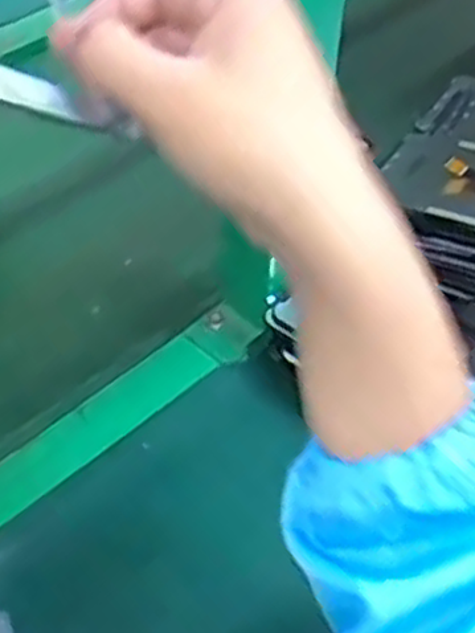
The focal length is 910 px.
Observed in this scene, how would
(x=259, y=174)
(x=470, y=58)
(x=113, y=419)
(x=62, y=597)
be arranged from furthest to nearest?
(x=470, y=58) > (x=113, y=419) > (x=62, y=597) > (x=259, y=174)

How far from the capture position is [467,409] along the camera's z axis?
327mm

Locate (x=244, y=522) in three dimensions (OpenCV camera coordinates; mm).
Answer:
(3, 103, 466)

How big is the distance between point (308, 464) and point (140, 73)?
0.519 ft

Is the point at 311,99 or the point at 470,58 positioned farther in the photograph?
the point at 470,58

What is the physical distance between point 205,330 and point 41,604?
20.0cm

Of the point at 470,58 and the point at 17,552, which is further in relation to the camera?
the point at 470,58

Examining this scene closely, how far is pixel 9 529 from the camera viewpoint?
47.2 cm

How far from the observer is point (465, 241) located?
0.526 metres

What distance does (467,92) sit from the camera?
2.043 ft

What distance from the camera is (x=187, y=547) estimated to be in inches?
18.14

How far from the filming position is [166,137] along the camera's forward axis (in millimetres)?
310

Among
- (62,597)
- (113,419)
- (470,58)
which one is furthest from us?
(470,58)

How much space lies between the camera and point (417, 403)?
320 mm

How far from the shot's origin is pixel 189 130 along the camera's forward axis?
30.5cm

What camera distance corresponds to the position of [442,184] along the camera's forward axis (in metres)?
0.535

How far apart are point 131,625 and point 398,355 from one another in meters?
0.206

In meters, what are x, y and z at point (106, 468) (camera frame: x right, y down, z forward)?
(-0.073, 0.084, 0.505)

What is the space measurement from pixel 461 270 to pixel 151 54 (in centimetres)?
29.6

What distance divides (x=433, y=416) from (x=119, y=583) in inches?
7.97

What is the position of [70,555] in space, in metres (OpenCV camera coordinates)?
(-0.084, 0.120, 0.461)

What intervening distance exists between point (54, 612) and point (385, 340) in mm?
231

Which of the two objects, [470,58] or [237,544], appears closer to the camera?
[237,544]
